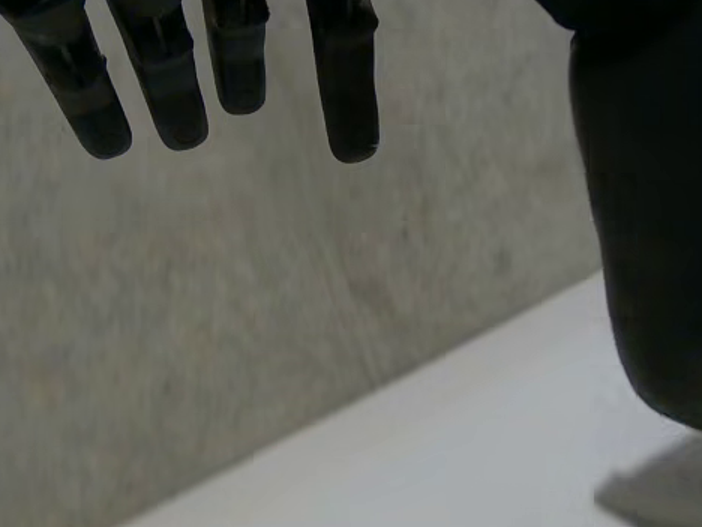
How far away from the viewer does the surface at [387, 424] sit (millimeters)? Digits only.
543
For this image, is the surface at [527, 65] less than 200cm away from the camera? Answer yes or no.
Yes
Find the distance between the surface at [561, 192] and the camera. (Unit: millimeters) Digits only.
776
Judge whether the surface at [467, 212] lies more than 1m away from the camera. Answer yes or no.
No
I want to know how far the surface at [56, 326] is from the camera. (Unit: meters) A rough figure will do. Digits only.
0.54
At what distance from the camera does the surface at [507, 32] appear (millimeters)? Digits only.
766
